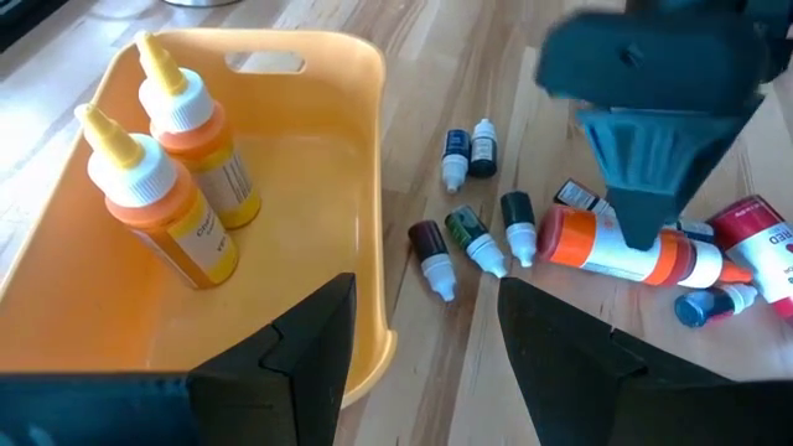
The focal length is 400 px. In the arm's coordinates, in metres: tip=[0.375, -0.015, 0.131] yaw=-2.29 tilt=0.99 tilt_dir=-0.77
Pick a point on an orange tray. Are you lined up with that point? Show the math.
Orange tray: at (103, 314)
Going straight down, the gripper lands at: (402, 402)
Offset right in the picture: about -0.144 m
Offset up in the picture: about 0.028 m
Picture right, in the arm's axes = (cos(yaw), sin(yaw)) = (cos(-2.29), sin(-2.29)) = (-0.659, -0.752)
Picture up, in the arm's axes = (-sin(yaw), cos(yaw)) = (0.752, -0.659)
Move = offset right * picture right + offset up * picture up = -0.144 * (-0.659, -0.752) + 0.028 * (0.752, -0.659) = (0.116, 0.090) m
Target = tip + move = (0.375, -0.015) + (0.116, 0.090) = (0.491, 0.075) m
Length of the move = sqrt(0.116^2 + 0.090^2) = 0.147 m
Lined up (within 0.02 m)? 0.147 >= 0.02, so no
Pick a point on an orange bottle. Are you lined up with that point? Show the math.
Orange bottle: at (155, 200)
Going straight down, the gripper lands at: (402, 402)
Offset right in the picture: about -0.107 m
Offset up in the picture: about 0.054 m
Picture right, in the arm's axes = (cos(yaw), sin(yaw)) = (cos(-2.29), sin(-2.29)) = (-0.659, -0.752)
Picture up, in the arm's axes = (-sin(yaw), cos(yaw)) = (0.752, -0.659)
Move = offset right * picture right + offset up * picture up = -0.107 * (-0.659, -0.752) + 0.054 * (0.752, -0.659) = (0.111, 0.045) m
Target = tip + move = (0.375, -0.015) + (0.111, 0.045) = (0.486, 0.030) m
Length of the move = sqrt(0.111^2 + 0.045^2) = 0.120 m
Lined up (within 0.02 m)? 0.120 >= 0.02, so no
